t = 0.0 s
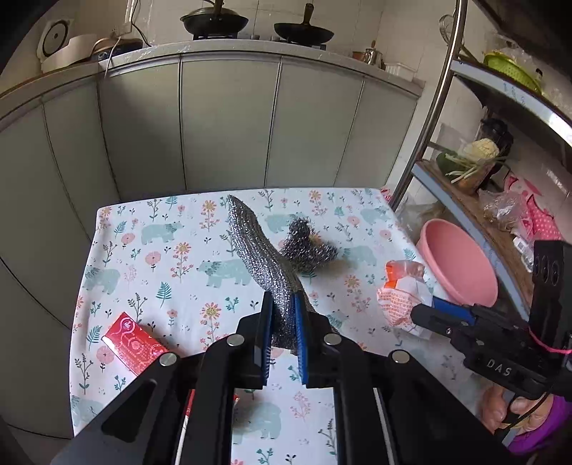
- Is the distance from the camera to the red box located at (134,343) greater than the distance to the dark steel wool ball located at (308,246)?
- no
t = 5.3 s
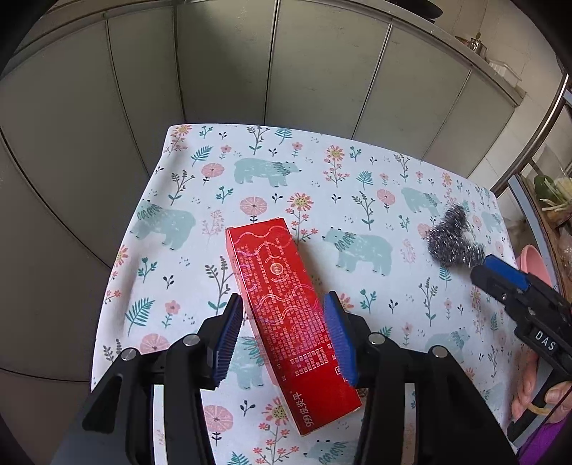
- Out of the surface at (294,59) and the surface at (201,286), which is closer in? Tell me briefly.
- The surface at (201,286) sits closer.
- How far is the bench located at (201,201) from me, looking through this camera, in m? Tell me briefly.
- Around 0.181 m.
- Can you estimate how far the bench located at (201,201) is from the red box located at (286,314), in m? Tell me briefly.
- About 0.125 m, straight-line.
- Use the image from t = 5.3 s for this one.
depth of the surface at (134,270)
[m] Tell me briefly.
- Somewhere near 0.139 m.
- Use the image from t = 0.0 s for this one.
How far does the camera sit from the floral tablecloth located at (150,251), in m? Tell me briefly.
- It's about 0.249 m away.
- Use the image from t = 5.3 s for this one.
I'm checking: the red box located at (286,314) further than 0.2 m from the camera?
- no
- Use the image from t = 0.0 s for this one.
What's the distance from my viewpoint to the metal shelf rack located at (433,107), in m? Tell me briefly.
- The depth is 0.457 m.
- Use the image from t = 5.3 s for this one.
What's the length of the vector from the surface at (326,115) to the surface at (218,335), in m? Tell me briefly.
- Roughly 0.942 m.
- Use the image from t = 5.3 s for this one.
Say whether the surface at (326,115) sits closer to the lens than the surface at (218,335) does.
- no
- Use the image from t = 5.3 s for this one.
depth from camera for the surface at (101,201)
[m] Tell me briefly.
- 0.438 m, roughly.
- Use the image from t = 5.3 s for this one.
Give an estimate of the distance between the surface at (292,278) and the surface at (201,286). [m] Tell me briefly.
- The distance is about 0.067 m.
